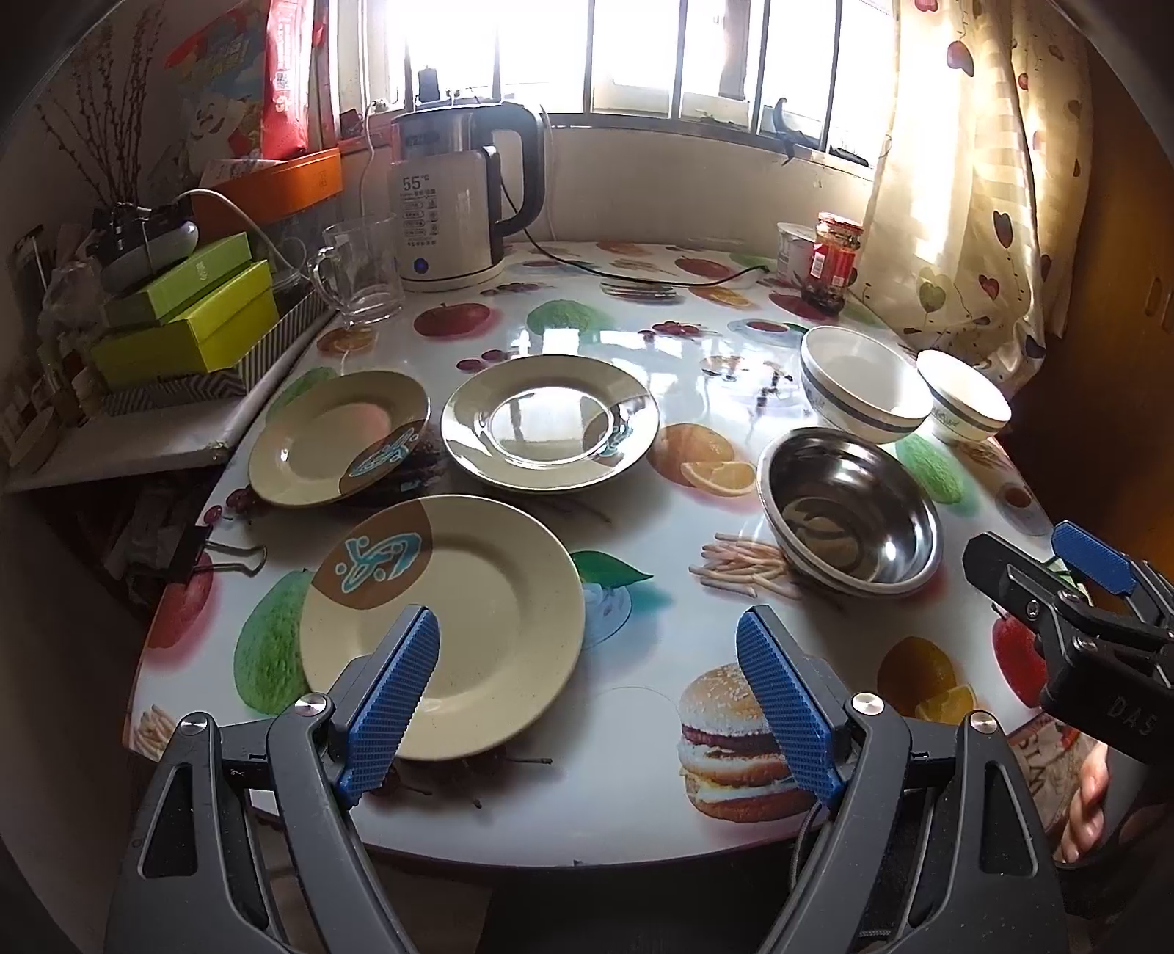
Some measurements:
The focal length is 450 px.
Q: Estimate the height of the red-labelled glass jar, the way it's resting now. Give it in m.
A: 0.130 metres.
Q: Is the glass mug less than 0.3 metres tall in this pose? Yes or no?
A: Yes.
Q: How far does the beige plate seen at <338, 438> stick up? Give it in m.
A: 0.018 metres.
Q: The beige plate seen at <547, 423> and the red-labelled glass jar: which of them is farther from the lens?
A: The red-labelled glass jar.
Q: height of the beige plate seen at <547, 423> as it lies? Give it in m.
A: 0.017 metres.
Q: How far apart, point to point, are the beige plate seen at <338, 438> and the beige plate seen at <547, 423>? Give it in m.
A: 0.158 metres.
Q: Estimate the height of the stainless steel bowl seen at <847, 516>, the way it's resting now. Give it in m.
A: 0.040 metres.
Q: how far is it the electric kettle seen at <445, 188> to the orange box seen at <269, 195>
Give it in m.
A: 0.248 metres.
